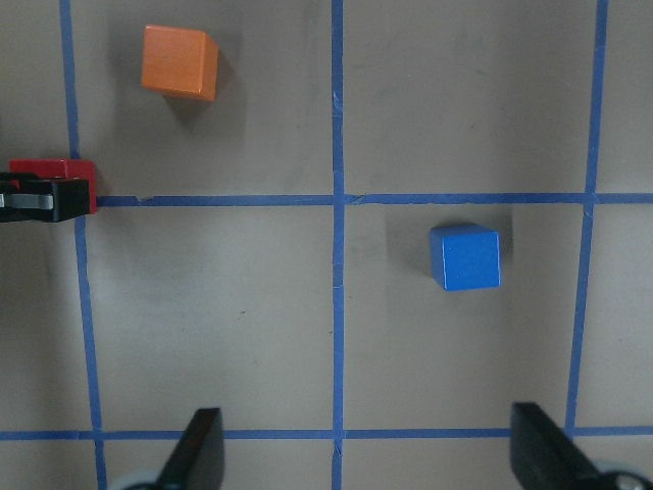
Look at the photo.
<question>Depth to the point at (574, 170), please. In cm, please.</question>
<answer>Approximately 44 centimeters.</answer>
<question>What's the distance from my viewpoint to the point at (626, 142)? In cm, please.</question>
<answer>Approximately 44 centimeters.</answer>
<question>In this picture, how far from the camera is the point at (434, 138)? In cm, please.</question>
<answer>Approximately 44 centimeters.</answer>
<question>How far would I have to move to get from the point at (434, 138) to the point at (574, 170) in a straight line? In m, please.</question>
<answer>Approximately 0.14 meters.</answer>
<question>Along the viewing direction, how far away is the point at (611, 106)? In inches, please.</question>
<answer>Approximately 17 inches.</answer>
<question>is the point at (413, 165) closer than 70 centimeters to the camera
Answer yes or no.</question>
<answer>Yes.</answer>
